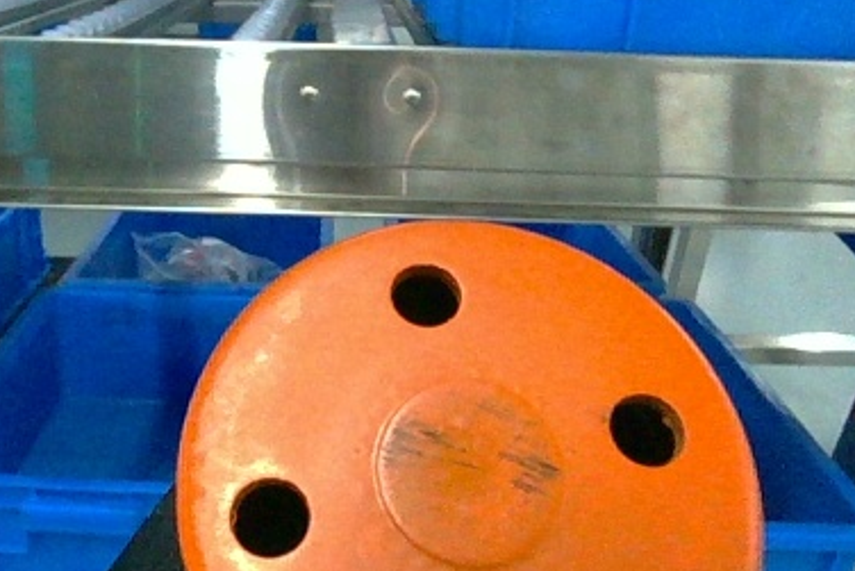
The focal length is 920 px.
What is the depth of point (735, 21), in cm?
48.9
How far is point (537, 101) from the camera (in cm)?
49.6
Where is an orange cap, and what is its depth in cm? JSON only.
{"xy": [471, 499], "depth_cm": 6.6}
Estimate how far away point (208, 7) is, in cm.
127.7
